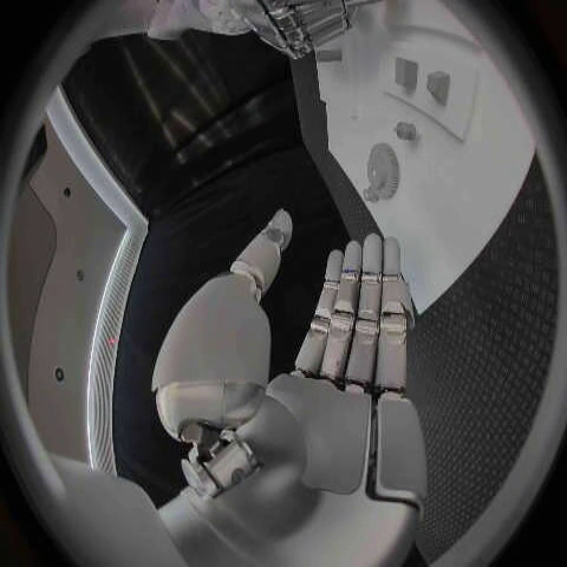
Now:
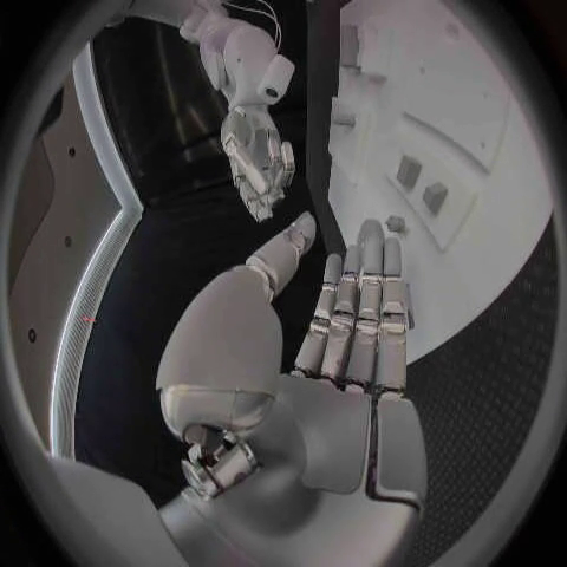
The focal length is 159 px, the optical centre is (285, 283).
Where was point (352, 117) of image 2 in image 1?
[338, 50]
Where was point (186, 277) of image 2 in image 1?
[199, 273]
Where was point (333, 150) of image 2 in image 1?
[326, 95]
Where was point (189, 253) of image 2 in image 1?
[199, 250]
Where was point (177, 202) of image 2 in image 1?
[179, 206]
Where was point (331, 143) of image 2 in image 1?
[322, 90]
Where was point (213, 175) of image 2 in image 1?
[209, 169]
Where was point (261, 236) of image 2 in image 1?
[268, 213]
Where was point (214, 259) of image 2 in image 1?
[224, 248]
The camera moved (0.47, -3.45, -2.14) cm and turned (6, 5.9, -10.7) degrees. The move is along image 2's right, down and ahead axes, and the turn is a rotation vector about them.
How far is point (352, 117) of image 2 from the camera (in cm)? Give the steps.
In image 1: (338, 50)
Lens distortion: too large to triangulate
Depth by eye: about 18.6 cm
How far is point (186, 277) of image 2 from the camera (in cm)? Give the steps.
In image 1: (199, 273)
Lens distortion: too large to triangulate
Depth by eye: about 91.2 cm
